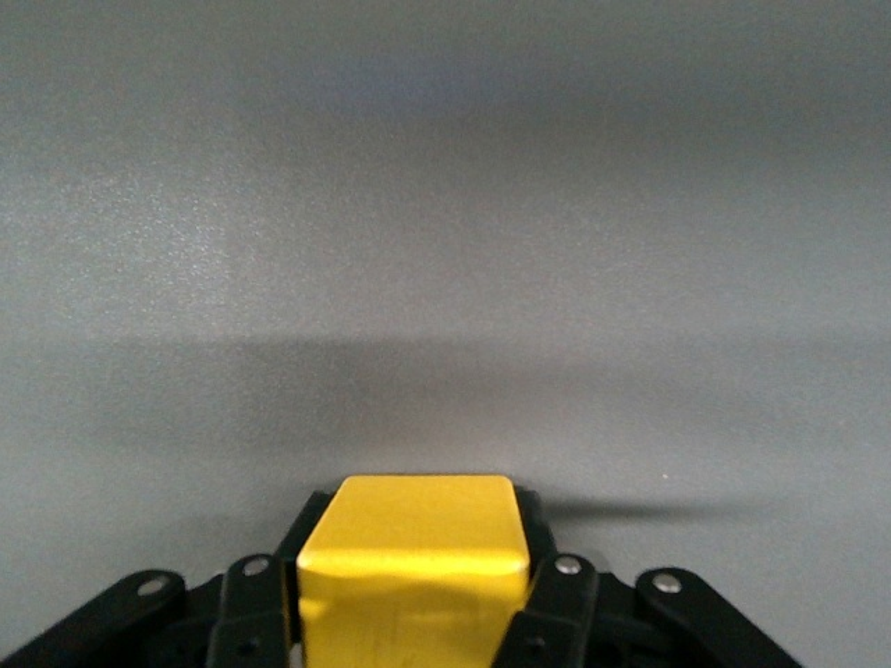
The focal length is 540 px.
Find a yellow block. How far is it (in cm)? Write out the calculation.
Pixel: (412, 564)
Opposite edges: (298, 571), (528, 571)
Size in the image = 528 - 298 = 230 px
Actual size ~ 4.5 cm
Distance from the camera = focal length * actual size / size in the image = 540 * 4.5 / 230 = 10.6 cm
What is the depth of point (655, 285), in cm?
15.0
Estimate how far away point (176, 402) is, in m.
0.154
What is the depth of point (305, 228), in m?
0.150
